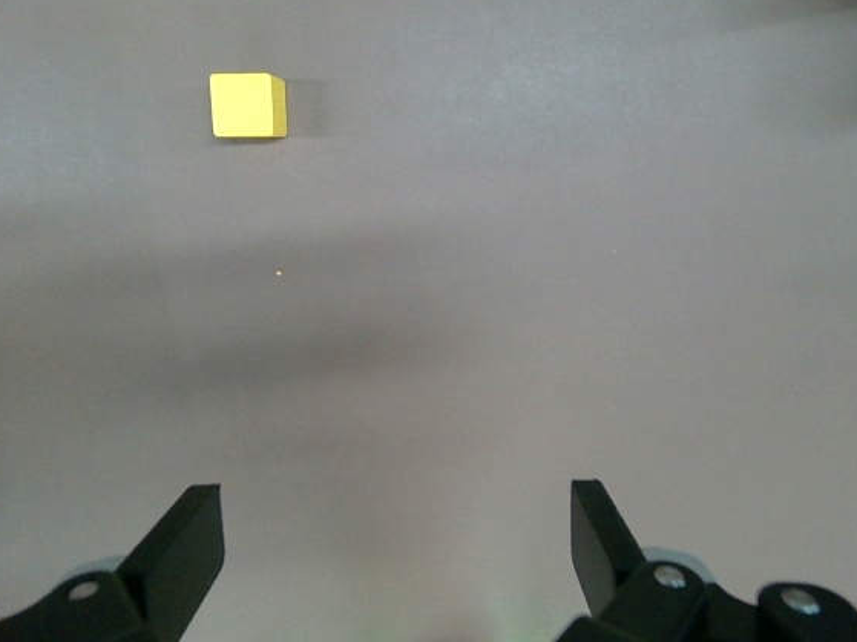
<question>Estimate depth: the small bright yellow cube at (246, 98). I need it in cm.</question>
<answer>Around 47.2cm.</answer>
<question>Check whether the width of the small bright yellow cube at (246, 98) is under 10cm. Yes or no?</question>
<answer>Yes</answer>
